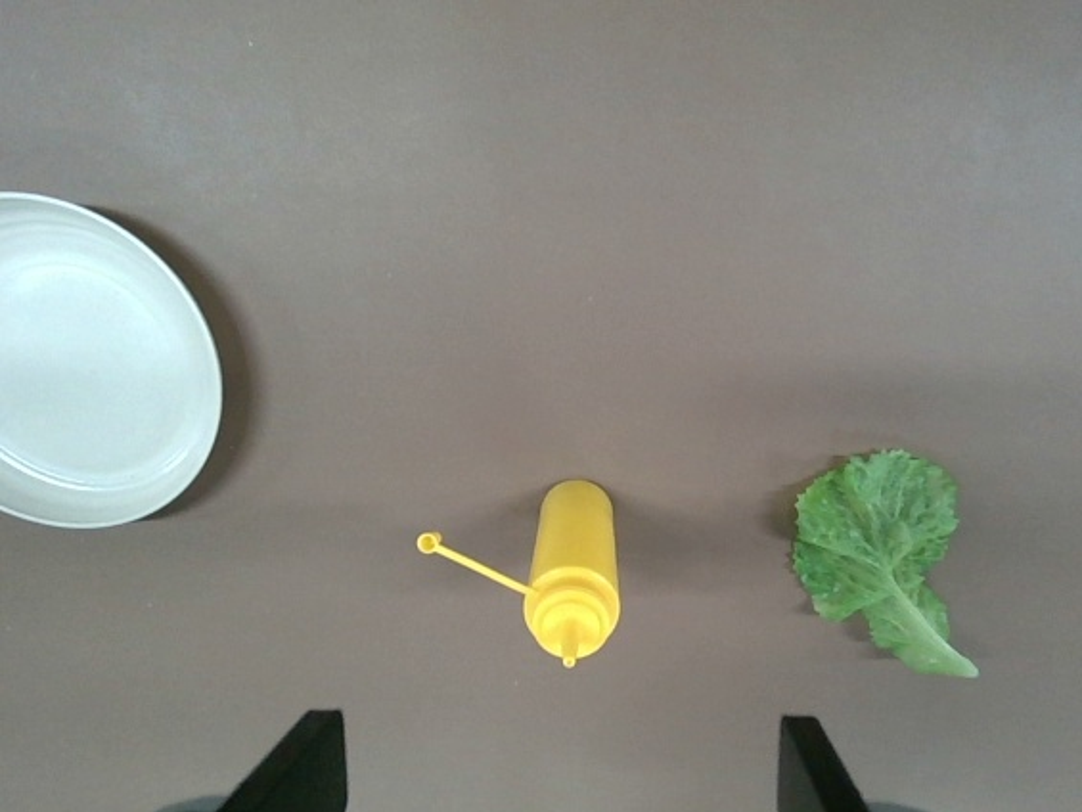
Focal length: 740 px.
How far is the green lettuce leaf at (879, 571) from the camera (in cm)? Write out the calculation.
Real size ≈ 13.9 cm
Opposite edges: (866, 454), (889, 652)
Apparent size = √((889 − 866)² + (652 − 454)²) = 199 px
Depth = focal length × real size / apparent size = 740 × 13.9 / 199 = 51.7 cm
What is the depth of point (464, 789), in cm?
56.0
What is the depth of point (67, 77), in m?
0.410
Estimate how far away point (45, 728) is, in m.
0.534
